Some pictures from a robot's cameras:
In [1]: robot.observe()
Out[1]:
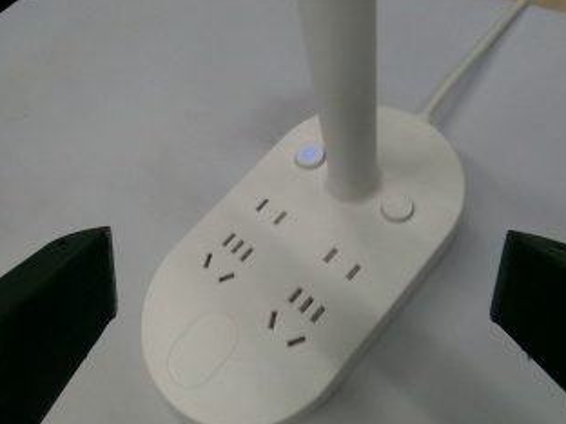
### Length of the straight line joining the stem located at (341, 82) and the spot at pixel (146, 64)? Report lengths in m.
0.253 m

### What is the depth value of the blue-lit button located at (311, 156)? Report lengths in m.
0.203 m

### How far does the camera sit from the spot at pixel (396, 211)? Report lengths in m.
0.180 m

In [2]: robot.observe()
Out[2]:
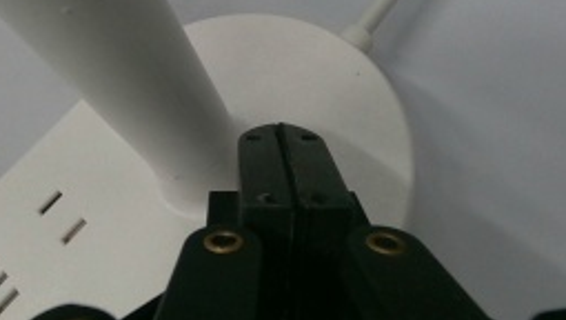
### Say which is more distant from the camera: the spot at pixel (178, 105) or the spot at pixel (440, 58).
the spot at pixel (440, 58)

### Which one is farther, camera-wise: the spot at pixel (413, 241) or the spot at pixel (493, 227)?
the spot at pixel (493, 227)

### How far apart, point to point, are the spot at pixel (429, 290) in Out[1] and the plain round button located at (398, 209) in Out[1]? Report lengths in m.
0.044 m

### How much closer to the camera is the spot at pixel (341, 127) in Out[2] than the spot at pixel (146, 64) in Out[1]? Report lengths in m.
0.204 m

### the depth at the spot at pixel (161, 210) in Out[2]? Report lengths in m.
0.120 m

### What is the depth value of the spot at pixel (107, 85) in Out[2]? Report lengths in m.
0.075 m

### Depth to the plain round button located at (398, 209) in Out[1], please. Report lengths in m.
0.180 m

